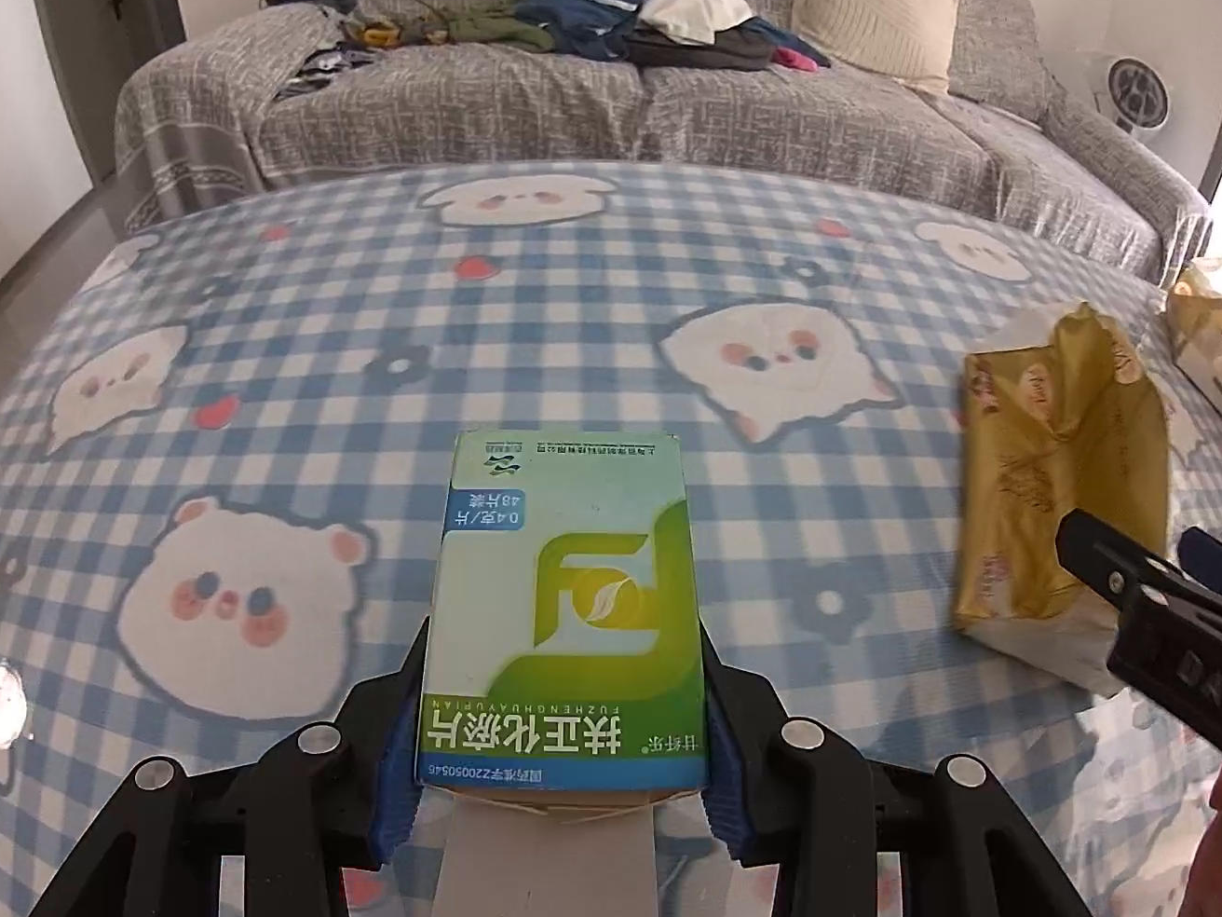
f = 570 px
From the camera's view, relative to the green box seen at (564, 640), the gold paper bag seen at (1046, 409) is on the right.
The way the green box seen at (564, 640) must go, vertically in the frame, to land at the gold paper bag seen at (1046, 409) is up.
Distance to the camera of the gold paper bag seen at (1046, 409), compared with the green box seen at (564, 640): farther.
